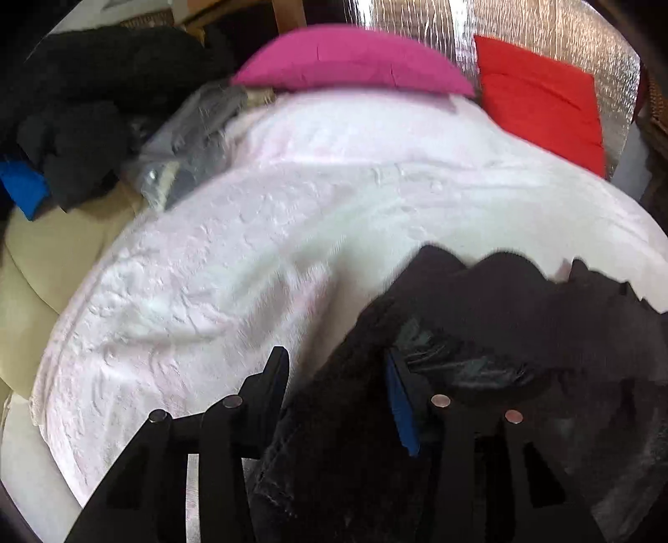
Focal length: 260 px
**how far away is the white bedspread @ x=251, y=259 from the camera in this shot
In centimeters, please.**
Its depth is about 21.9 cm.

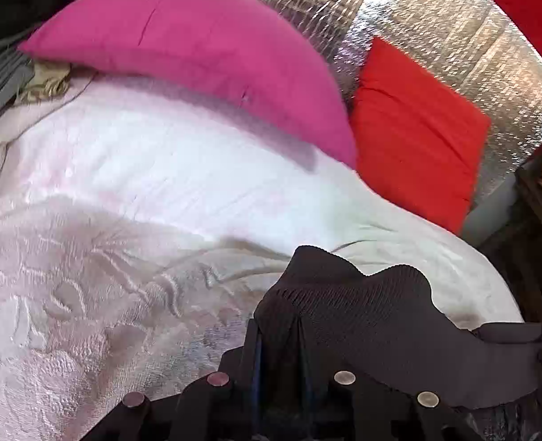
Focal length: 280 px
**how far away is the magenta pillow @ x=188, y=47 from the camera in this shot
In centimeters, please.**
Its depth is about 20.8 cm.

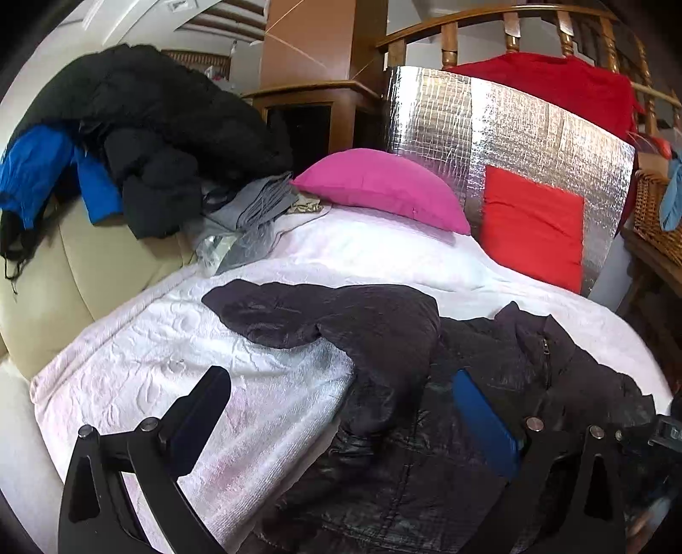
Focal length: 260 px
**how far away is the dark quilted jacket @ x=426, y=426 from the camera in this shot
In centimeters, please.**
Its depth is about 20.2 cm.

